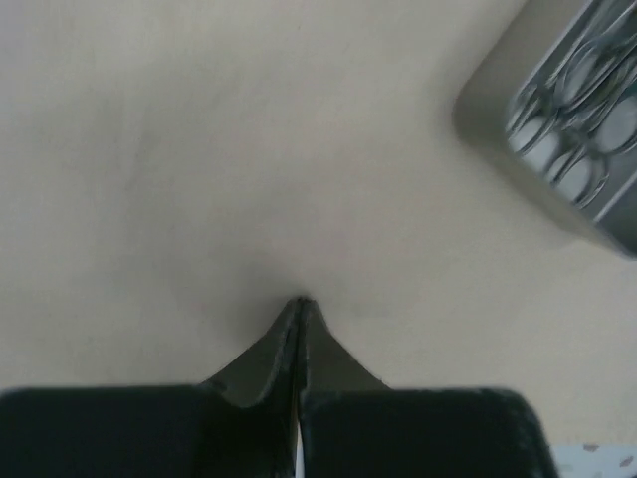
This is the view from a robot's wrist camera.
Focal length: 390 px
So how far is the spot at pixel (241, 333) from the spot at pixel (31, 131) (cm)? Roughly 9.3 cm.
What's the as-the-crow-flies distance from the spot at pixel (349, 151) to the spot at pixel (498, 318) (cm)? Roughly 10.4 cm.
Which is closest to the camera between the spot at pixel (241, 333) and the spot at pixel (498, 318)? The spot at pixel (241, 333).
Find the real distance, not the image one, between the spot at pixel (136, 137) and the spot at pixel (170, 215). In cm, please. Roughly 2.6 cm.
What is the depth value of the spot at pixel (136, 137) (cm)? Roughly 11.7 cm.
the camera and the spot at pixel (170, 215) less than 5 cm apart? No.
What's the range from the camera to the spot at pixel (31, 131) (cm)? Roughly 11.0 cm.
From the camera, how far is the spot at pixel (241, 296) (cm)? Roughly 14.3 cm.
